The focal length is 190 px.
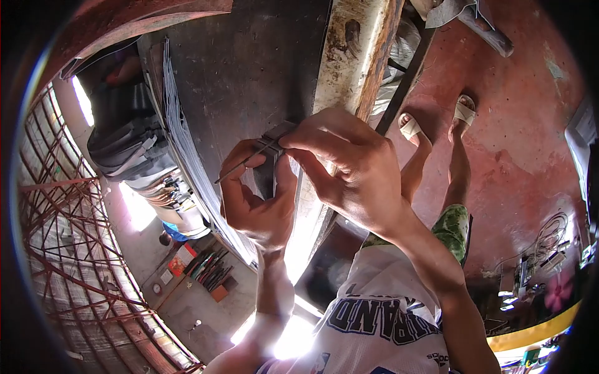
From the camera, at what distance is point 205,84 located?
0.834ft

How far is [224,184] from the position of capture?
164 mm

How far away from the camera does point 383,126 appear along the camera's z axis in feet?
1.585

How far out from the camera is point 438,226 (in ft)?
1.556

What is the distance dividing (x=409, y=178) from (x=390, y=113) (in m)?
0.333

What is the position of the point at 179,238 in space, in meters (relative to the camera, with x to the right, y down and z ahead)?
(-1.773, 0.686, 2.100)

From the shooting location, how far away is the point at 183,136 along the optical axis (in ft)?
1.339

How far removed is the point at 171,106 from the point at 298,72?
36.4 cm

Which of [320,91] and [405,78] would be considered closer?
[320,91]

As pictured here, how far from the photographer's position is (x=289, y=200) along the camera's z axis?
0.639ft

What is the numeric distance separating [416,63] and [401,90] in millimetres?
112

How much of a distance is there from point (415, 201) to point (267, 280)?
1260 millimetres

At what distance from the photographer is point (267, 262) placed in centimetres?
23.8

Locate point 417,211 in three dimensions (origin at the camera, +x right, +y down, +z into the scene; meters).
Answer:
(0.794, 0.175, 1.252)

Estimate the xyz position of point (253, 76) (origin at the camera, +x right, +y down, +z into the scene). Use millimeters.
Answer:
(-66, -130, 191)

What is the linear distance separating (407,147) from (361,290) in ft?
2.789

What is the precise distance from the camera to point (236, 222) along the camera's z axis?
0.569 ft

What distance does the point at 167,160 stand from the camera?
74.4cm

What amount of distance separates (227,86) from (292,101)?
117 millimetres
